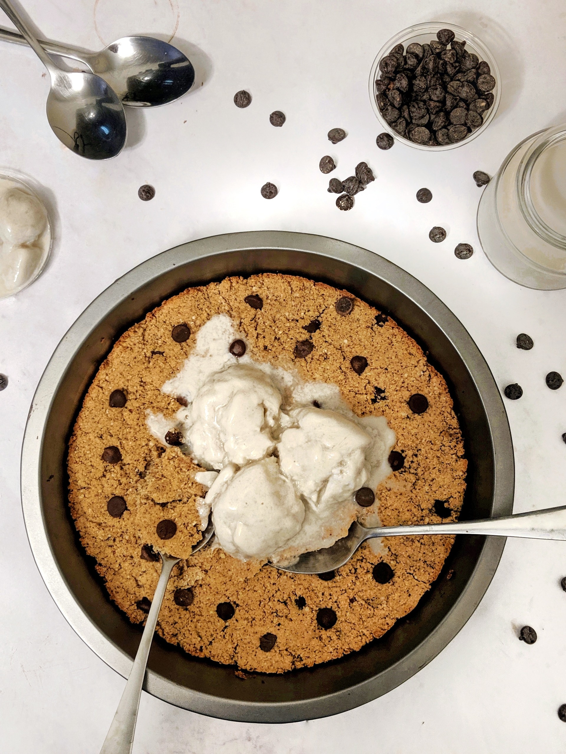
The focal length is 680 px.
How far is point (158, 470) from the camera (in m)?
0.340
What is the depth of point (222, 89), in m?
0.371
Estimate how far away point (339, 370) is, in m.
0.348
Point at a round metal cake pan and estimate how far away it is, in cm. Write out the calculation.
Position in the image: (213, 676)
Edge pixels: (221, 235), (312, 718)
Size in pixels = √((312 − 221)² + (718 − 235)²) = 491 px
Real size ≈ 24.8 cm
Depth = focal length × real size / size in pixels = 680 × 24.8 / 491 = 34.3 cm
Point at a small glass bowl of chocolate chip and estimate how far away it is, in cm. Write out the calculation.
Position in the image: (434, 86)
Edge pixels: (369, 83), (500, 90)
Size in pixels = √((500 − 369)² + (90 − 83)²) = 131 px
Real size ≈ 6.8 cm
Depth = focal length × real size / size in pixels = 680 × 6.8 / 131 = 35.3 cm
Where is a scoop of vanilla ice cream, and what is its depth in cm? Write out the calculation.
Position in the image: (254, 509)
Edge pixels: (248, 464), (262, 558)
Size in pixels = √((262 − 248)² + (558 − 464)²) = 95 px
Real size ≈ 4.4 cm
Depth = focal length × real size / size in pixels = 680 × 4.4 / 95 = 31.5 cm
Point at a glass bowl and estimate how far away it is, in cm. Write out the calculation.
Position in the image: (423, 38)
Edge pixels: (399, 31), (485, 128)
Size in pixels = √((485 − 399)² + (128 − 31)²) = 130 px
Real size ≈ 6.8 cm
Depth = focal length × real size / size in pixels = 680 × 6.8 / 130 = 35.6 cm
